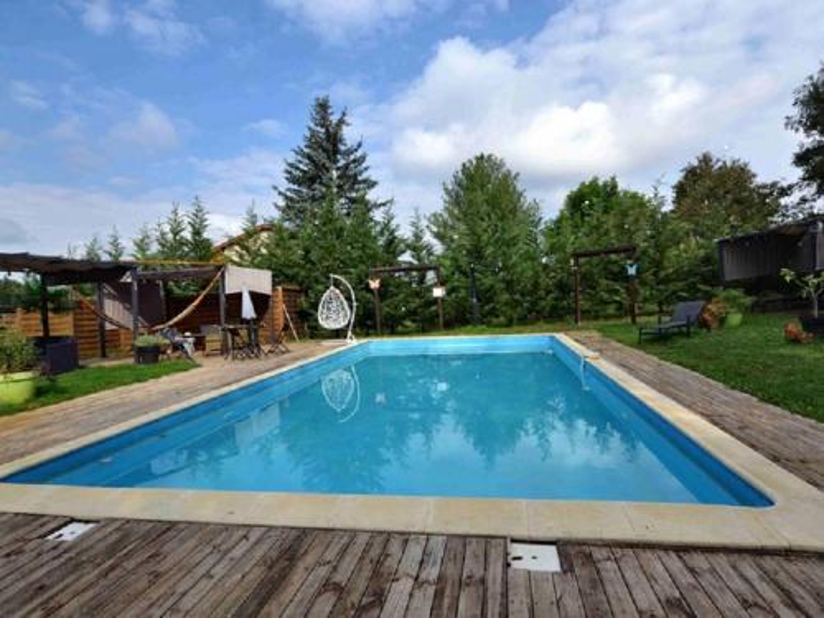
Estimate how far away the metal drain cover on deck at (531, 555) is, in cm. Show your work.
Endpoints: (507, 555), (559, 558)
Physical size ~ 20.2 cm
Size in pixels = sqrt((559 - 507)**2 + (558 - 555)**2) = 52 px
Focal length ~ 490 px
Distance from the camera = focal length * physical size / size in pixels = 490 * 20.2 / 52 = 190.3 cm
